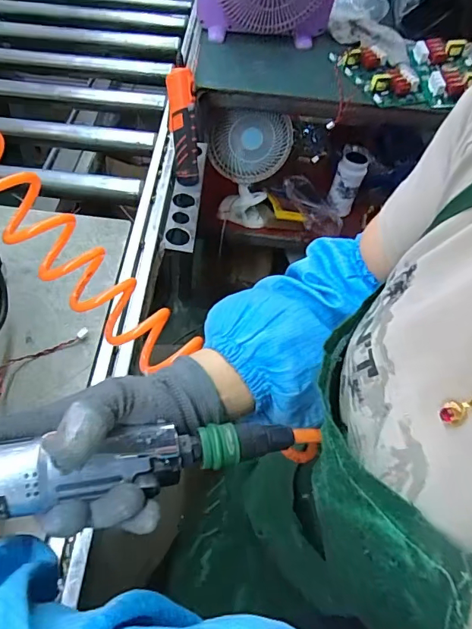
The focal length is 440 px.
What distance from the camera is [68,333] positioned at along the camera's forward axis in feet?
1.774

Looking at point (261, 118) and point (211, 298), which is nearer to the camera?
point (261, 118)

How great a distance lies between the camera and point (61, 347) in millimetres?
533

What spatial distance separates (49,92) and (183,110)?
0.371 metres

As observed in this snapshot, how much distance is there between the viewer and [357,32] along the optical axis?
3.379 feet

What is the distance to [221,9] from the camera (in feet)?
3.118

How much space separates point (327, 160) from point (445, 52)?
45.1cm

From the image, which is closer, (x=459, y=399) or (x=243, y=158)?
(x=459, y=399)

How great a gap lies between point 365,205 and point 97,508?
1285mm

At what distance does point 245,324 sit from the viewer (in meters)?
0.340

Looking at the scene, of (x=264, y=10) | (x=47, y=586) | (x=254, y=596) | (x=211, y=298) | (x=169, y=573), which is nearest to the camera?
(x=47, y=586)

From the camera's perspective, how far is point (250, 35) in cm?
99.3

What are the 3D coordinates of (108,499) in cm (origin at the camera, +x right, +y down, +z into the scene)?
(-7.6, 10.5, 26.1)

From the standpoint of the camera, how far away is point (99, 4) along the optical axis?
110.8cm

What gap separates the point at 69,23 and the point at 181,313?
2.949 ft

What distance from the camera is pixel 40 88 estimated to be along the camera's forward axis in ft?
2.833

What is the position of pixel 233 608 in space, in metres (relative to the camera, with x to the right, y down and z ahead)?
(-0.009, 0.322, 0.538)

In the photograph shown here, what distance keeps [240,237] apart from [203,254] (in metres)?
0.115

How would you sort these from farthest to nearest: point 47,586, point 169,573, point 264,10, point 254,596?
point 264,10 → point 169,573 → point 254,596 → point 47,586

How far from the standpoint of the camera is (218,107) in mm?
940

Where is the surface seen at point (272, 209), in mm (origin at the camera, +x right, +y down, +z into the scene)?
(92, -291, 1206)

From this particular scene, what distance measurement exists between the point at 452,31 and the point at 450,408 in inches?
49.32

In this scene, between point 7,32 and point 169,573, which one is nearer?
point 169,573
